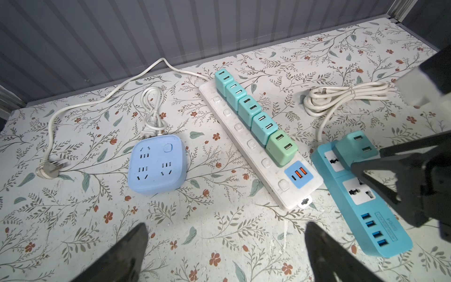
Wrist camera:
Tell me if the light blue cube socket at pixel [265, 126] would slide into a 7.8 cm opening without touching the sides. Reply YES or NO. -> YES
Estimate the real-world distance between the pale blue cube socket at pixel [235, 92] and the plug at pixel [354, 149]. Measure in centimetres. -> Measured in 3D, the distance from the pale blue cube socket at pixel [235, 92] to the plug at pixel [354, 149] is 20.1 cm.
Quick one: depth of the plug at pixel [354, 149]? Measure in centimetres. -> The camera's distance to the plug at pixel [354, 149] comes out to 22.6 cm.
What is the depth value of the light blue cube socket at pixel [265, 126]? Measure in centimetres. -> Measured from the camera, the light blue cube socket at pixel [265, 126] is 25.3 cm away.
